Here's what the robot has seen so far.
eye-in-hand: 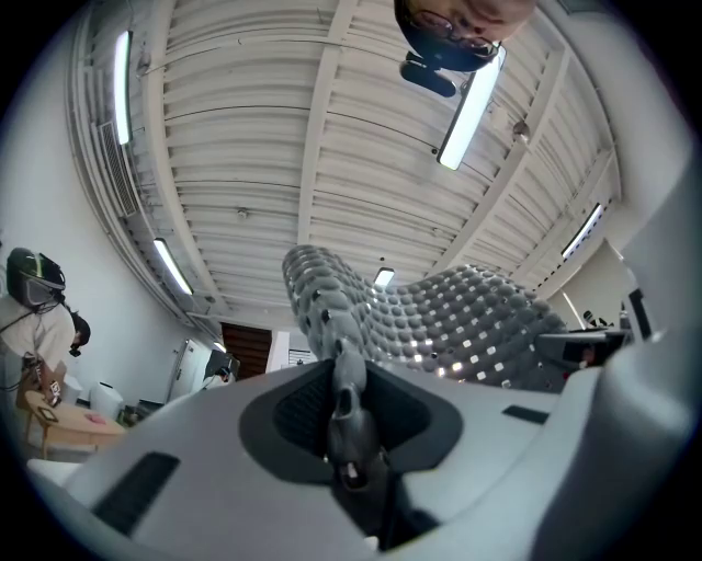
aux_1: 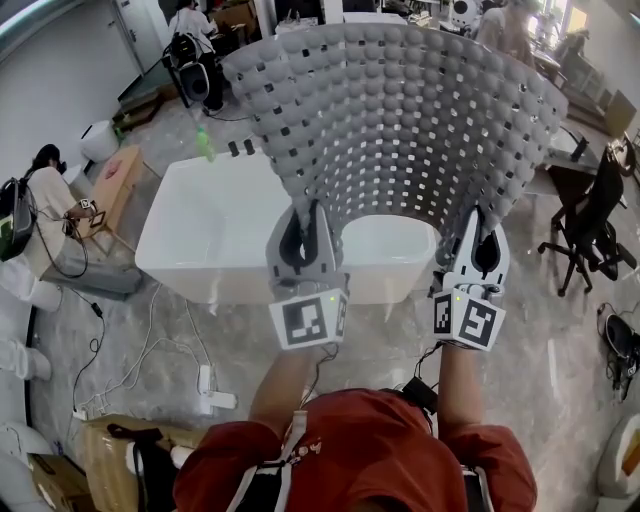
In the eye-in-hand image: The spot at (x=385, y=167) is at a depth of 134 cm.
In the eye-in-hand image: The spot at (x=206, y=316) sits 286 cm from the camera.
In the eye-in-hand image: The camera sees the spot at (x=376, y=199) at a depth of 159 cm.
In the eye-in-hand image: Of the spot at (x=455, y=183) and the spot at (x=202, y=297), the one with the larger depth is the spot at (x=202, y=297).
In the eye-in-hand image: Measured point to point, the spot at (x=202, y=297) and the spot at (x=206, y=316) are 52 cm apart.
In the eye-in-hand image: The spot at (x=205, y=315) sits 289 cm from the camera.
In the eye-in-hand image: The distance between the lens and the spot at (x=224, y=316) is 304 cm.
